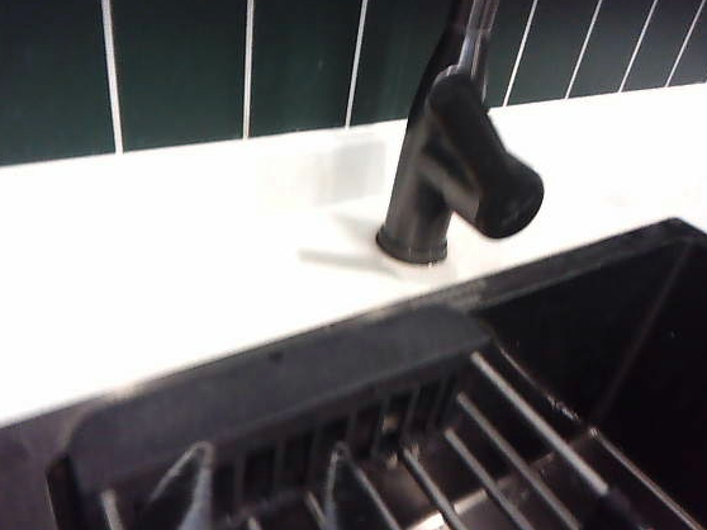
Is the faucet within a radius of 4 in around the gripper fingertips?
Answer:
No
